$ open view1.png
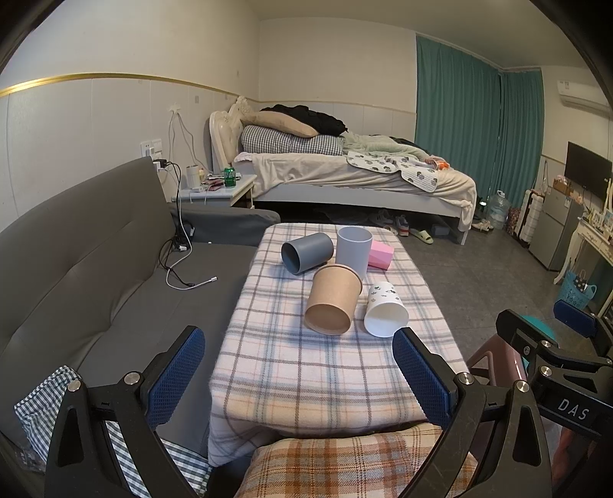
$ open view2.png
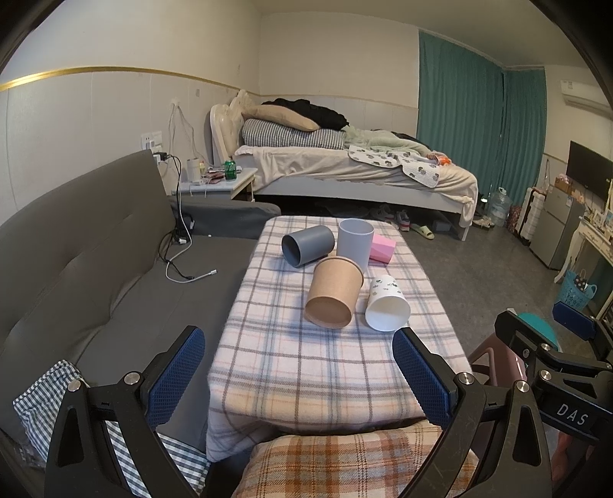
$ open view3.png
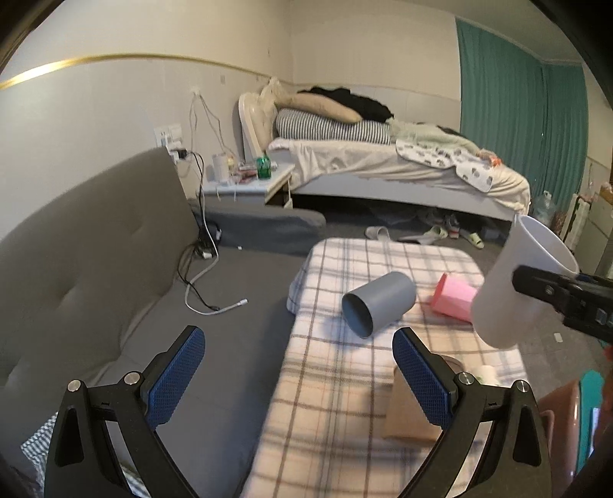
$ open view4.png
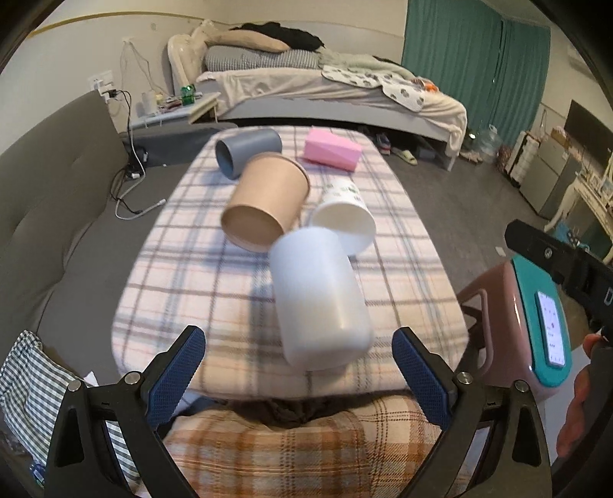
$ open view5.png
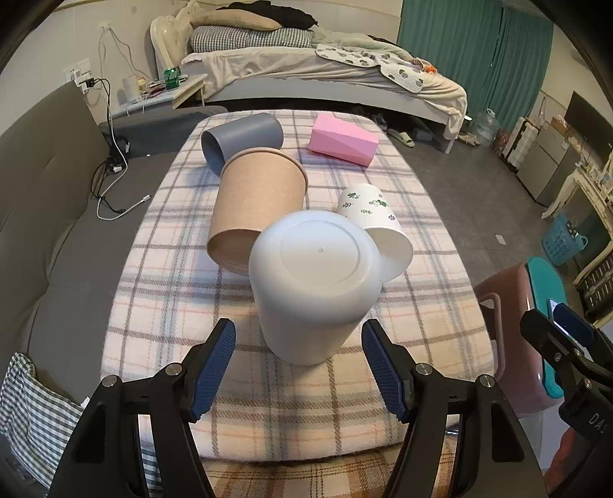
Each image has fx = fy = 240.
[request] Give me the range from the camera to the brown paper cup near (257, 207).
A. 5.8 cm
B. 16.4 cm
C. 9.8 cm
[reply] B
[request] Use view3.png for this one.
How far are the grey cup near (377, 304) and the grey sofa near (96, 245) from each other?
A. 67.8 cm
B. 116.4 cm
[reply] A
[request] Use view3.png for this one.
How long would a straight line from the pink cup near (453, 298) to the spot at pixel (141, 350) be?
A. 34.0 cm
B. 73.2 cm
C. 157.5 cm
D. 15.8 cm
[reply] B
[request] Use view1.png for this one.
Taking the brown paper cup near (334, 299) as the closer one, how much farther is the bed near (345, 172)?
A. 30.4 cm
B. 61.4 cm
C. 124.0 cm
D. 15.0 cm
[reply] C
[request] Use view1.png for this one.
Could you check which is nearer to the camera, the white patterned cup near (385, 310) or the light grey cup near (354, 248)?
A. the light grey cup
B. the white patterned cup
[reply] B
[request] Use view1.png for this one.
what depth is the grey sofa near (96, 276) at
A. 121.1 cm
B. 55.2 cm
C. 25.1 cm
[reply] B
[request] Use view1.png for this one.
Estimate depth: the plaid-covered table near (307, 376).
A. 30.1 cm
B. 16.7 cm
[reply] A
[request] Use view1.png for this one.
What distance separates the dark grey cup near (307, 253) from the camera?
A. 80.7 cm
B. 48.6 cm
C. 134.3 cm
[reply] B
